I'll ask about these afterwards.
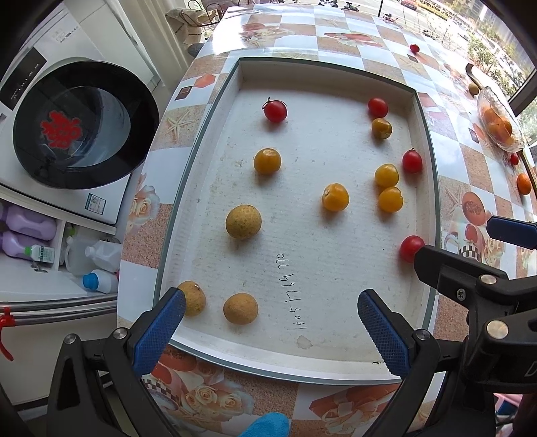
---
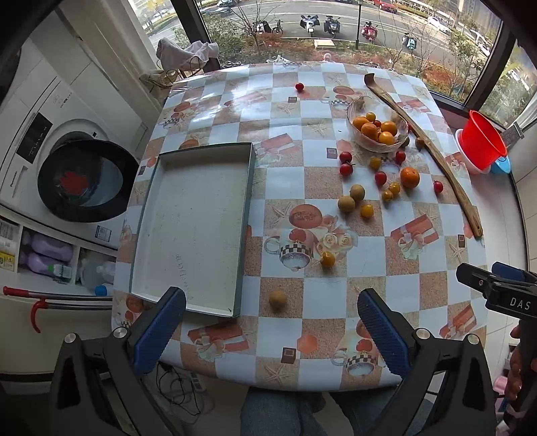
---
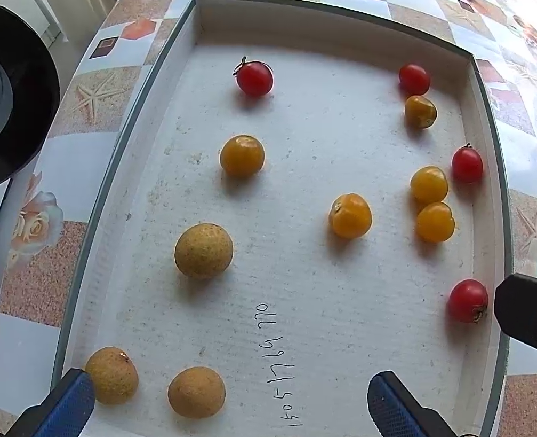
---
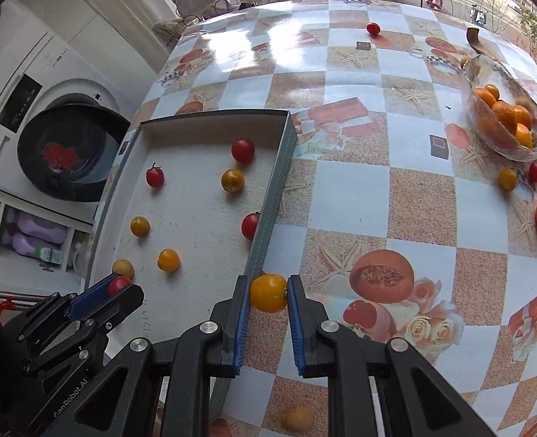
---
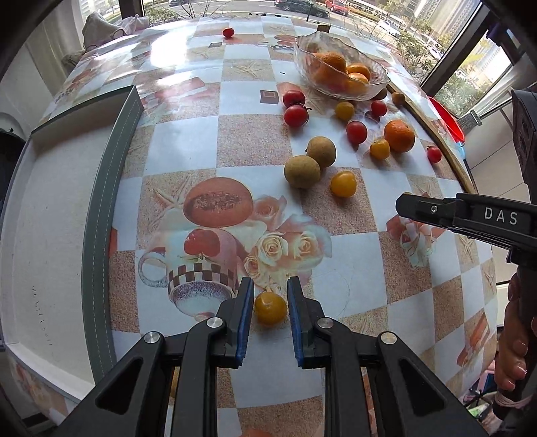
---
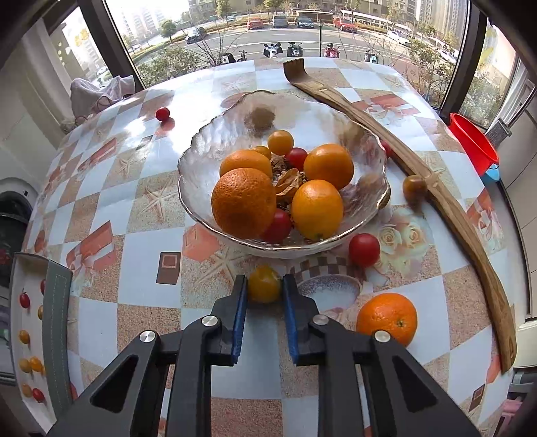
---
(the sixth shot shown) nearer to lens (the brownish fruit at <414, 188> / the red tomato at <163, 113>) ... the brownish fruit
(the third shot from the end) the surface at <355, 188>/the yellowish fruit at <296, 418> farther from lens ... the surface at <355, 188>
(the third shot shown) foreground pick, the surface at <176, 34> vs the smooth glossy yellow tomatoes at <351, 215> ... the smooth glossy yellow tomatoes at <351, 215>
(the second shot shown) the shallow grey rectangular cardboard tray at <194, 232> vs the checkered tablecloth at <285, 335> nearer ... the checkered tablecloth
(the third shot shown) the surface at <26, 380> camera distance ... 13.8 cm
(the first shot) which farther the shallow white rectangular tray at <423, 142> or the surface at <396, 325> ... the shallow white rectangular tray at <423, 142>
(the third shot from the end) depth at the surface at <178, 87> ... 31.3 cm
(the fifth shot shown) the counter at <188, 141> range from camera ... 16.5 cm
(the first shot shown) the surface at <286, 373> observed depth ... 12.2 cm
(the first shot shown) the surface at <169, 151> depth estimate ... 19.8 cm
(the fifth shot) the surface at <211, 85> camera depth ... 19.1 cm
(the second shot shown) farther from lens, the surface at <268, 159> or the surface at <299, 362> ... the surface at <268, 159>
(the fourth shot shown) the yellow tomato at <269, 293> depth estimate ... 11.1 cm
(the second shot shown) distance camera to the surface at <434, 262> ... 27.3 cm
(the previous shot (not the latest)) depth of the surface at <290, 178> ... 15.2 cm
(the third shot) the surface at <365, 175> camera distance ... 18.5 cm
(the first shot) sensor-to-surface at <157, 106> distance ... 39.3 cm
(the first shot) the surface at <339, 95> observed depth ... 19.1 cm
